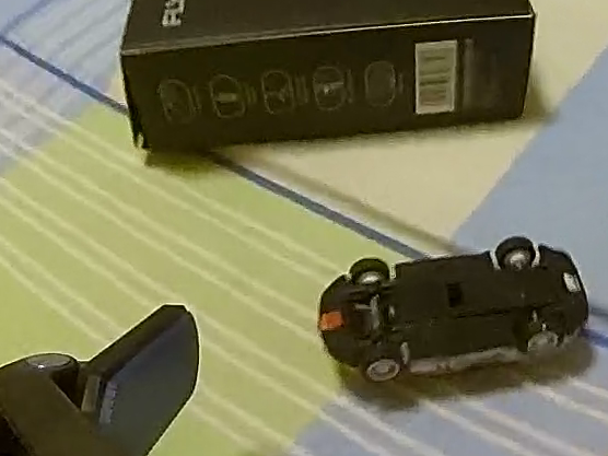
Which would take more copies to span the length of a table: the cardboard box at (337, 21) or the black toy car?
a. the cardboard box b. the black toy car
b
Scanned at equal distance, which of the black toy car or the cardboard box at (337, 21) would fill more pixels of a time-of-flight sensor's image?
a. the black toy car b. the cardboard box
b
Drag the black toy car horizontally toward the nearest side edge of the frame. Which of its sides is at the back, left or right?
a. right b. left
b
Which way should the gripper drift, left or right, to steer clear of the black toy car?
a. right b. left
b
